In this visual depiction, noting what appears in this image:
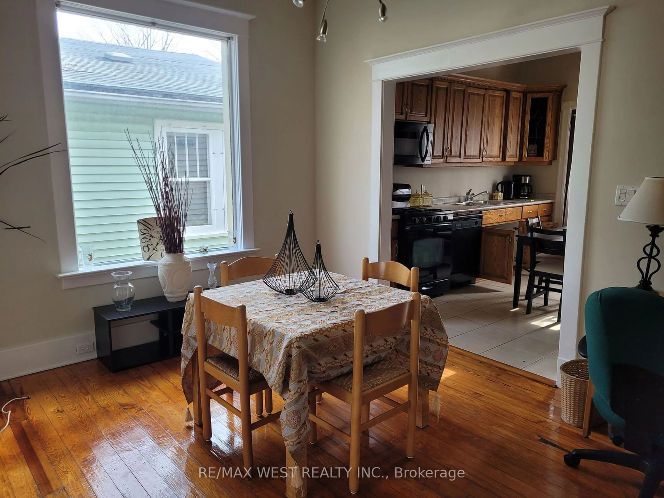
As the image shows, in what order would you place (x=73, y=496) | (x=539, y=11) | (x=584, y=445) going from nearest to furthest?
(x=73, y=496), (x=584, y=445), (x=539, y=11)

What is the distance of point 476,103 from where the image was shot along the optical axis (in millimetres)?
5559

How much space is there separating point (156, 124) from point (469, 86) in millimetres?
3494

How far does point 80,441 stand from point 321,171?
2866mm

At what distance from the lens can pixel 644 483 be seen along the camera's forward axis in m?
1.92

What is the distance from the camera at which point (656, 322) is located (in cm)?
203

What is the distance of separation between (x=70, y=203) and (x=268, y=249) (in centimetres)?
163

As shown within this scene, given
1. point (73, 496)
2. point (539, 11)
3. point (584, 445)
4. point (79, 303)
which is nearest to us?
point (73, 496)

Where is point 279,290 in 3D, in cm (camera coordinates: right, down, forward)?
(-28, 22, 252)

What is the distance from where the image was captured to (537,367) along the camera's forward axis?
10.9ft

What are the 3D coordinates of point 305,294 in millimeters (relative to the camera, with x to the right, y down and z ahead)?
(-131, 230, 2420)

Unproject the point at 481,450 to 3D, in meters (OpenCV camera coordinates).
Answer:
(0.73, 0.99, 2.37)

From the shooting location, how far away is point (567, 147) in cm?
629

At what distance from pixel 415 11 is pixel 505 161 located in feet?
10.5

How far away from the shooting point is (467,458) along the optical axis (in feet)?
7.55

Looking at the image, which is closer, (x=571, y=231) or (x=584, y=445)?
(x=584, y=445)

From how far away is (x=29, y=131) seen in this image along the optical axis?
10.00 ft

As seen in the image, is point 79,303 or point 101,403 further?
point 79,303

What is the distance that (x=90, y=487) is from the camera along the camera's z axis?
2.09 m

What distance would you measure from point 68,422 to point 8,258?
117 cm

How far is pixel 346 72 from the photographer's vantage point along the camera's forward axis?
4.06m

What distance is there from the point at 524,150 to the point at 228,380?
17.8 ft

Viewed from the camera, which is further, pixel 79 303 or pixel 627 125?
pixel 79 303
